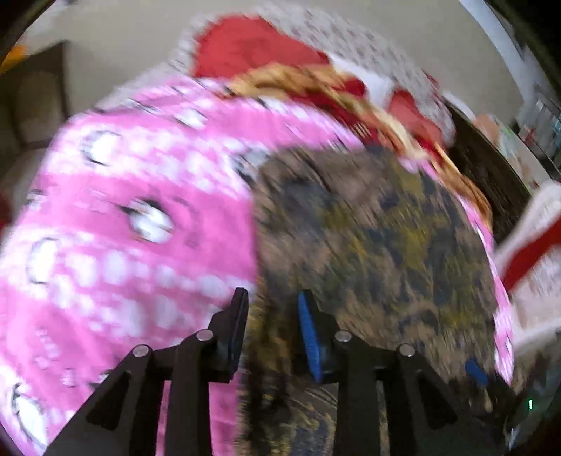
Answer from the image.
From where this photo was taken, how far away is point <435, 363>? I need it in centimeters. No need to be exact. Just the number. 15
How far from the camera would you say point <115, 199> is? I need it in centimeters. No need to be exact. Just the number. 14
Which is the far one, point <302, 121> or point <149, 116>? point <302, 121>
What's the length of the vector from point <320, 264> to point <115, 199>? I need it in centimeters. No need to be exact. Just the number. 17
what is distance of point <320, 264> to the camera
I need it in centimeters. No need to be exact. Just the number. 15
